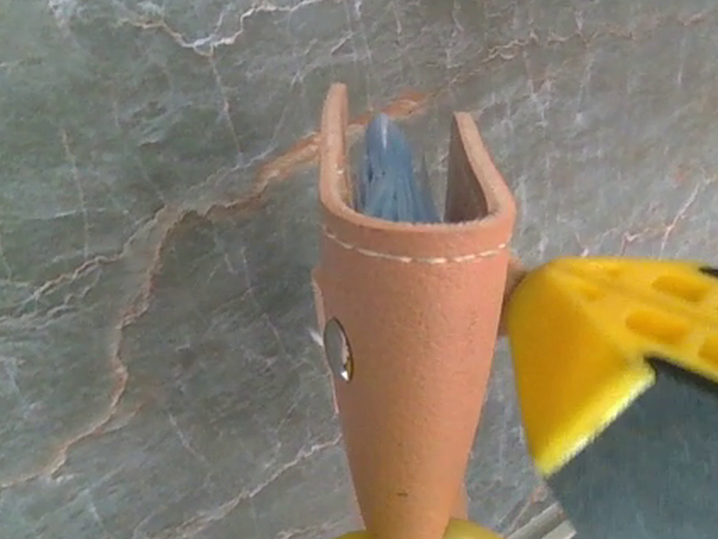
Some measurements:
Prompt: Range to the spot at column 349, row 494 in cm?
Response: 20.7 cm, roughly.

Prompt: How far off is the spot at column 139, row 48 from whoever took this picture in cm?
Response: That's 12.3 cm.

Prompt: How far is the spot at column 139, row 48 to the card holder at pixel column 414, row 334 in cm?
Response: It comes to 8.7 cm.

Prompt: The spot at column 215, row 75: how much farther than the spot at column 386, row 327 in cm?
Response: Something like 7.1 cm.

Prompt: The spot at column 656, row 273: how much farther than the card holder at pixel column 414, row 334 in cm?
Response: About 7.4 cm further away.

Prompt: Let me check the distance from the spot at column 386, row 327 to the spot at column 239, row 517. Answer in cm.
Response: About 13.2 cm, straight-line.

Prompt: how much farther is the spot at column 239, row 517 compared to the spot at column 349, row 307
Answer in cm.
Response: 11.0 cm behind.

